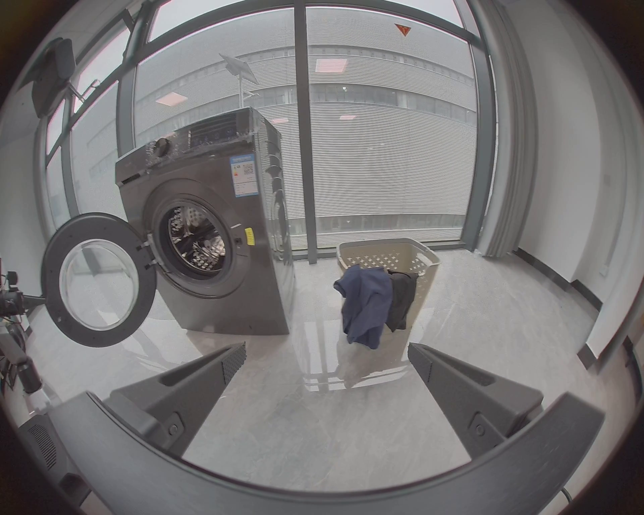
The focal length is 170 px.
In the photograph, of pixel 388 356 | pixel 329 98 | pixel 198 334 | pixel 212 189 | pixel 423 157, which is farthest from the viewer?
pixel 423 157

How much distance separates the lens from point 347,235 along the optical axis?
138.2 centimetres

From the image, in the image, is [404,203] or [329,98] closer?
[329,98]

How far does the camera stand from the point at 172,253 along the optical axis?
21.97 inches

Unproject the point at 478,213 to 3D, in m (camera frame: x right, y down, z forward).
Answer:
(1.381, -0.390, 1.195)

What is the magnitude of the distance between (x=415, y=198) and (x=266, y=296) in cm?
131.5

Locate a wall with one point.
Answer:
(576, 174)

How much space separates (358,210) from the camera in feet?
4.229

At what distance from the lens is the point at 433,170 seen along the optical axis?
116.0 cm

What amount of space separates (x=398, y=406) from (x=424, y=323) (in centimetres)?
42.4

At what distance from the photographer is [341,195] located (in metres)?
1.227

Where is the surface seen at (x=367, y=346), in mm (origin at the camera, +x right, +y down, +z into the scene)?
(187, 374, 669)

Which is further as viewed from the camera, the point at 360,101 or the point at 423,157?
the point at 423,157

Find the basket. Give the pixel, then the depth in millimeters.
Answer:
[391,258], 803 millimeters

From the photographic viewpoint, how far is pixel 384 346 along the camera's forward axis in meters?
0.658

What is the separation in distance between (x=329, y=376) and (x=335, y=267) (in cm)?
76.6

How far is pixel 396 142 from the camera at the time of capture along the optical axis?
3.475 ft

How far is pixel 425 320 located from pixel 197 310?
42.09 inches

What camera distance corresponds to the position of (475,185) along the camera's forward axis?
3.847 ft
